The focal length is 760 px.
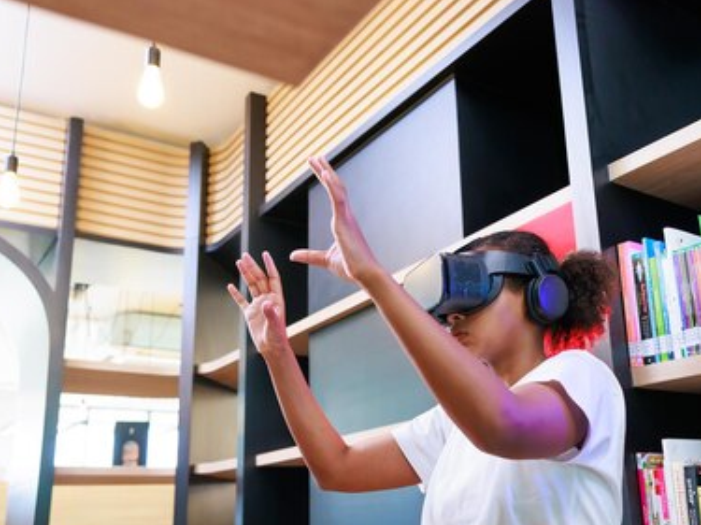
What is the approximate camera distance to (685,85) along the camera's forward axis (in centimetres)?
201

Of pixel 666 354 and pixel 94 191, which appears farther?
pixel 94 191

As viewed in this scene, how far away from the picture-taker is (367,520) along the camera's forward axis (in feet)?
8.29

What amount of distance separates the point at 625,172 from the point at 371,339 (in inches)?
48.3

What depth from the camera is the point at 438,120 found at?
247cm

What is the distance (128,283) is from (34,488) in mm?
1597

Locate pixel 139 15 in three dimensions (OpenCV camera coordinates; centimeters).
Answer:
(-72, -84, 274)

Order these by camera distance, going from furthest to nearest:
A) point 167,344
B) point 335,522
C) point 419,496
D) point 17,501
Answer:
point 167,344
point 17,501
point 335,522
point 419,496

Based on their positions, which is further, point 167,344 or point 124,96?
point 167,344

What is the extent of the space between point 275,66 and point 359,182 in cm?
62

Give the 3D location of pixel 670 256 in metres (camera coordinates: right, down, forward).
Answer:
(0.67, -0.01, 1.55)

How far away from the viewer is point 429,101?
254 centimetres

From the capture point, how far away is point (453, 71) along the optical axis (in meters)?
2.40

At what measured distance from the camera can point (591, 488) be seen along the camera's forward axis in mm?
1126

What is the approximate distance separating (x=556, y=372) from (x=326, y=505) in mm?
1843

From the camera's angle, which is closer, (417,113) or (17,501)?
(417,113)

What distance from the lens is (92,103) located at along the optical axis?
4280 millimetres

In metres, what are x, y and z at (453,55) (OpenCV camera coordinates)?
(0.32, -0.63, 2.35)

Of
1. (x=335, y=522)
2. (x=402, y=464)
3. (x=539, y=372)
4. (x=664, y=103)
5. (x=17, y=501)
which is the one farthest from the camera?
(x=17, y=501)

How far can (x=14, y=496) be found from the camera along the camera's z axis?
403 cm

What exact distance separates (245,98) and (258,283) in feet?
8.49

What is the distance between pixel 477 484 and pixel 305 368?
8.53 ft

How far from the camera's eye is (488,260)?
1294mm
